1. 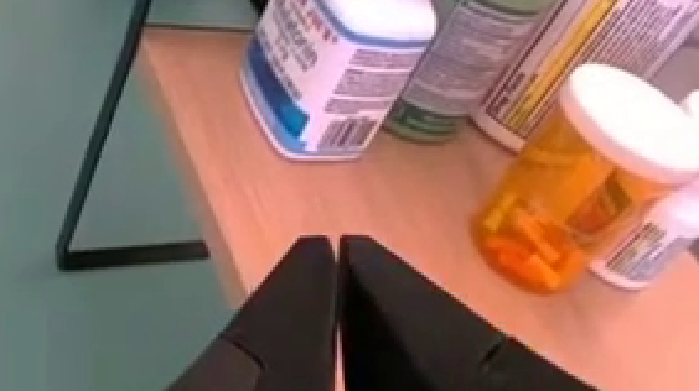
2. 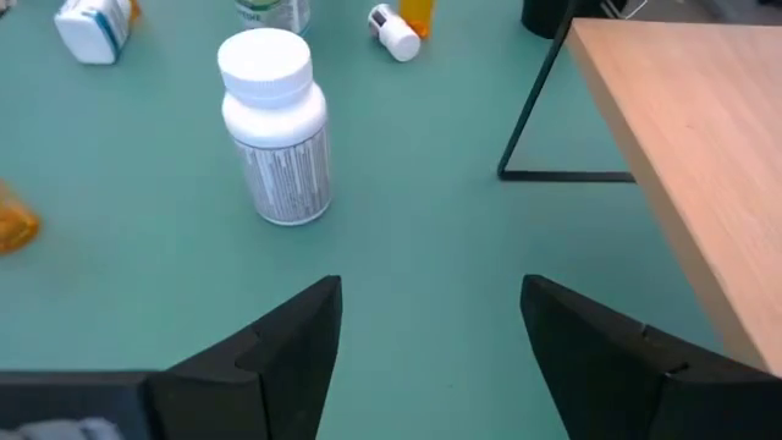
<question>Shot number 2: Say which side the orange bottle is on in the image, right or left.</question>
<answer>Left.</answer>
